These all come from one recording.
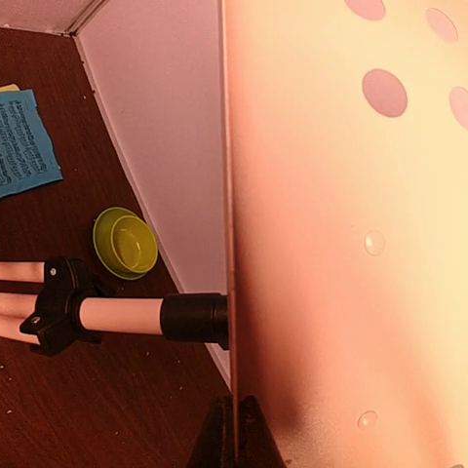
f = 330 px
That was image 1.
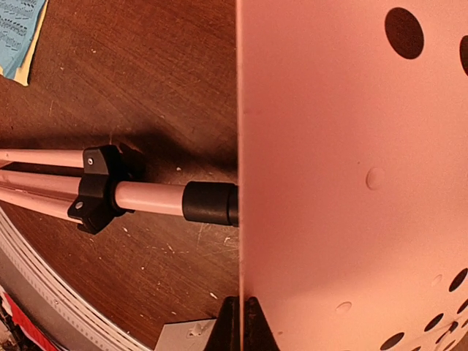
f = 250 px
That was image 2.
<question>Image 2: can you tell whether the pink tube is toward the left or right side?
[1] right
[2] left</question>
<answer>[2] left</answer>
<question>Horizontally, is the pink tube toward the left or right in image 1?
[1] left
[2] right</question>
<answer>[1] left</answer>
